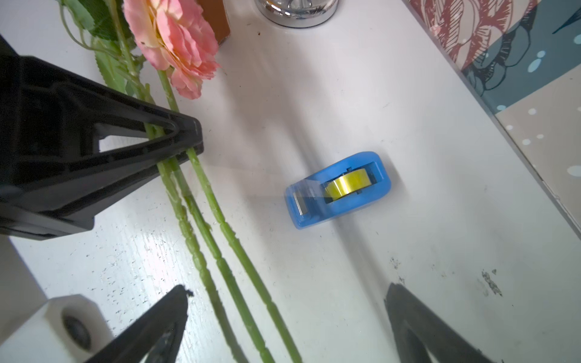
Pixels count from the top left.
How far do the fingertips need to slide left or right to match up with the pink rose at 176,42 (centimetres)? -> left 6.9
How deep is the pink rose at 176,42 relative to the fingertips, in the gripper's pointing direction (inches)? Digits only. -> 3.1
